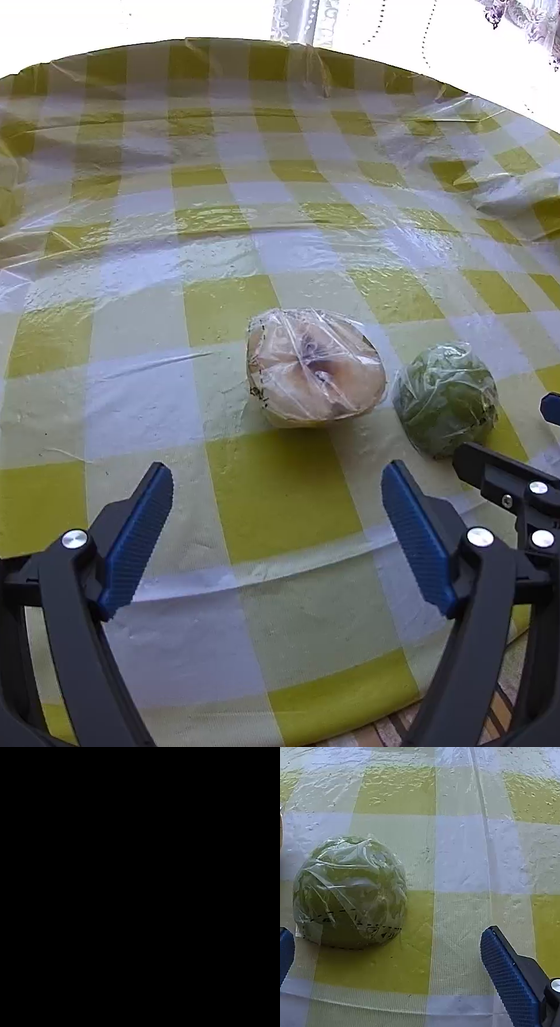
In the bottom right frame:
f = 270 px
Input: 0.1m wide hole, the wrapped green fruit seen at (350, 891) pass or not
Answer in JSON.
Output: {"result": true}
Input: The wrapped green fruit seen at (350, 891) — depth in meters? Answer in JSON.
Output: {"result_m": 0.113}
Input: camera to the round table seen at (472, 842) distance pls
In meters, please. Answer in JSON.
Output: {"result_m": 0.158}
